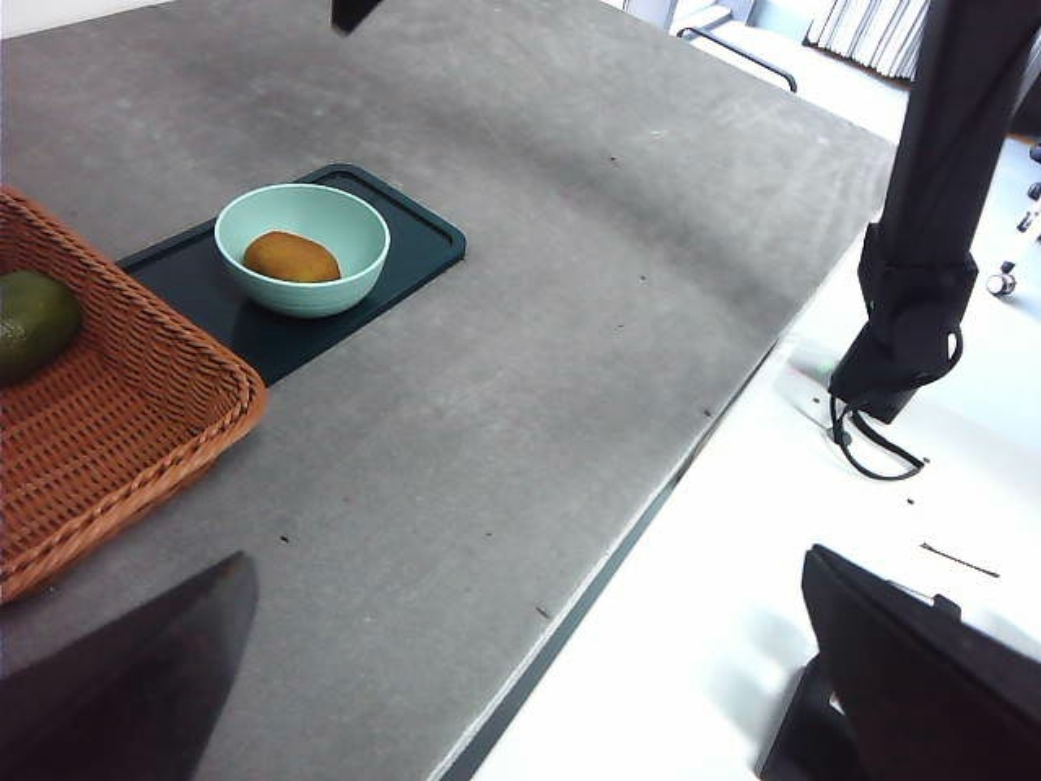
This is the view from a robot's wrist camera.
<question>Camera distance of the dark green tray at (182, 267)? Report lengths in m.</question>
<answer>Looks like 0.571 m.</answer>
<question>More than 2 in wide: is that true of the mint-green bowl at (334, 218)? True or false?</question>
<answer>true</answer>
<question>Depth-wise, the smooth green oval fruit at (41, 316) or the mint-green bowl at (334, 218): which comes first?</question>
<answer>The smooth green oval fruit is closest.</answer>
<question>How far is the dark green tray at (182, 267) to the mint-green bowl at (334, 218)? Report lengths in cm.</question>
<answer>About 12.0 cm.</answer>
